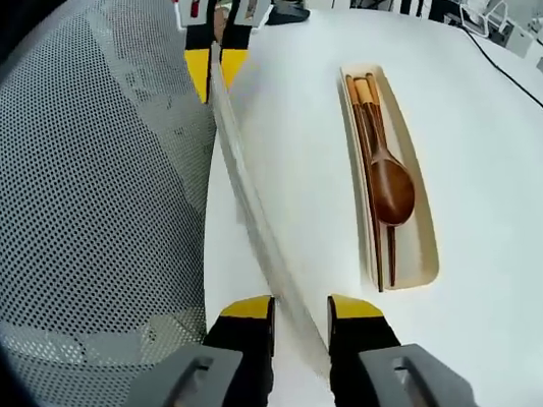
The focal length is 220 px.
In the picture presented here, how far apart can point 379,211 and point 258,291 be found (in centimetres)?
10.8

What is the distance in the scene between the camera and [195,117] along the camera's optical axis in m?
0.229

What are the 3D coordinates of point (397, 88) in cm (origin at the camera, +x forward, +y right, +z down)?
(20.6, 15.3, -14.6)

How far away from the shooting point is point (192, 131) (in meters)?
0.223

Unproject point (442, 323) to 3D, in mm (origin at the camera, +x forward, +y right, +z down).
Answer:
(111, 133, 98)

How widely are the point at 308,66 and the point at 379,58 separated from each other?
0.112 m

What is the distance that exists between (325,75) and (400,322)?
10.99 inches

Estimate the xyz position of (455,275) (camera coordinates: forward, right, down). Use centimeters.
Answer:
(12.2, 15.0, 6.1)

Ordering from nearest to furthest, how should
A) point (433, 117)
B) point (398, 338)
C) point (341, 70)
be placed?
point (398, 338) → point (433, 117) → point (341, 70)

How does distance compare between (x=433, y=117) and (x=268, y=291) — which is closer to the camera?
(x=268, y=291)

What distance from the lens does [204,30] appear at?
12.5cm

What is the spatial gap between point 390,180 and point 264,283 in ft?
0.406

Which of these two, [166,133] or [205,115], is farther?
[205,115]

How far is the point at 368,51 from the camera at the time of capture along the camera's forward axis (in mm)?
246

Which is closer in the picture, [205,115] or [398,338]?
[398,338]

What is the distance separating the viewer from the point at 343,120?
19.9cm

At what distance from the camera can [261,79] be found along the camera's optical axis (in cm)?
25.4

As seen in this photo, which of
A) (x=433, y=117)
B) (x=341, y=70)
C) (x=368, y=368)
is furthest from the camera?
(x=341, y=70)

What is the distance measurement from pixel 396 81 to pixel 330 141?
0.471 ft

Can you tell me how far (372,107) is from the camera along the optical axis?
186mm

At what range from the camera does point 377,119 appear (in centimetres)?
17.9

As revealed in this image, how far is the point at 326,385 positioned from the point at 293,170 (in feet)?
0.605

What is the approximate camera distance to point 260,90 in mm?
245
